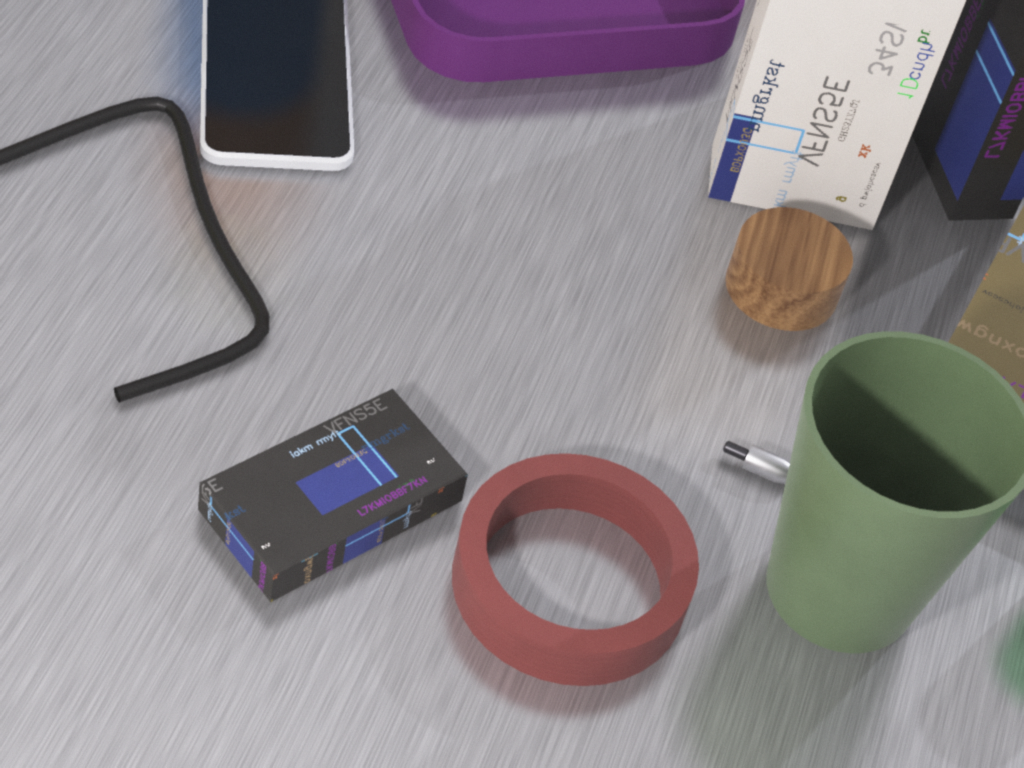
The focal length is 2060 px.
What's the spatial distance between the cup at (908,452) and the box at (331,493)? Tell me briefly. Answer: Somewhere around 236 mm.
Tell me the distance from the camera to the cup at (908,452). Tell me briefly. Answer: Approximately 843 mm.
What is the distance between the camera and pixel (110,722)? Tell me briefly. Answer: Estimated at 772 mm.
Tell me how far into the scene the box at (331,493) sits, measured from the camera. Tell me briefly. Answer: It's about 831 mm away.
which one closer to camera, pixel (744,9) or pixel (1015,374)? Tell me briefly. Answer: pixel (1015,374)
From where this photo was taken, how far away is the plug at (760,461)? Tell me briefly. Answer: About 889 mm from the camera.
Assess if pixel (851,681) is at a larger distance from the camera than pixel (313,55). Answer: No.
